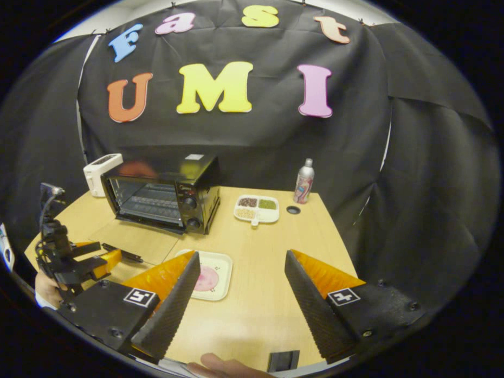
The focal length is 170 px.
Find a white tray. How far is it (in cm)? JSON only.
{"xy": [266, 216], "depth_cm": 59.4}
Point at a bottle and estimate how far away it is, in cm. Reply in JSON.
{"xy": [305, 176], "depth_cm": 61.6}
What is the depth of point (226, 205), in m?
0.68
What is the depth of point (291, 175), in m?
0.84
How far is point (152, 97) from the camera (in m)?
0.69
